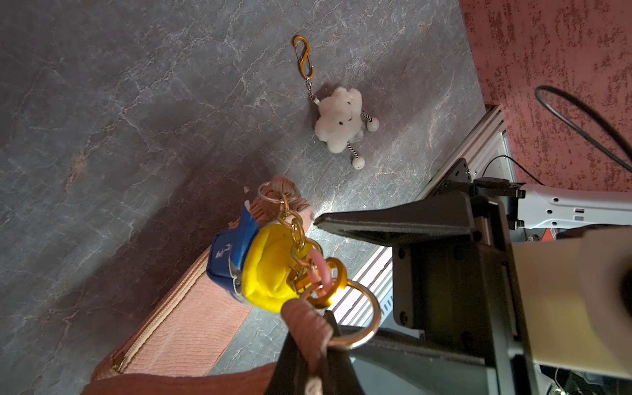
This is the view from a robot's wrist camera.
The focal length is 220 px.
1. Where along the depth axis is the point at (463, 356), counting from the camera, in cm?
roughly 9.8 centimeters
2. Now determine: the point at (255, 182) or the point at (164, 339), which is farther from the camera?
the point at (255, 182)
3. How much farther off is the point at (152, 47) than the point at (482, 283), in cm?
roughly 13.8 centimeters
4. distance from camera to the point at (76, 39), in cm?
roughly 21.8 centimeters
